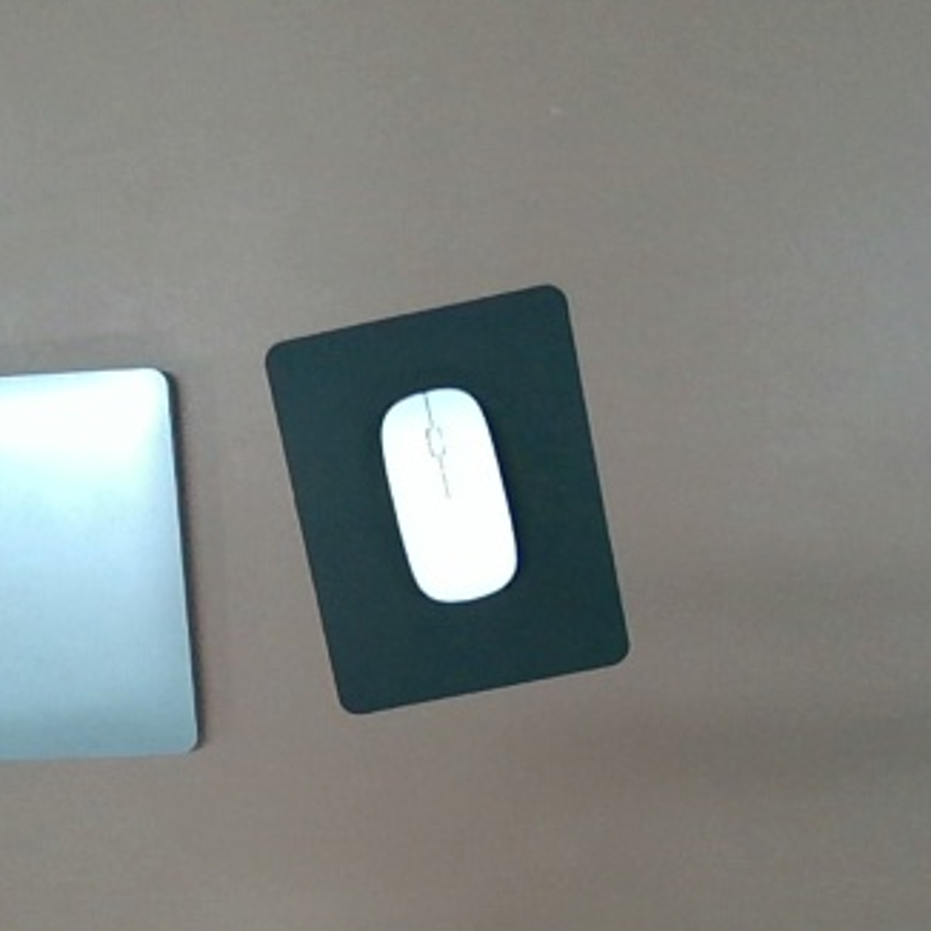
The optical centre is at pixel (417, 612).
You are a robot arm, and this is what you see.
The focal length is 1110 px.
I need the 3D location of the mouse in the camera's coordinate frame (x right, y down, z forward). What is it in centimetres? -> (1.4, -7.5, 58.4)
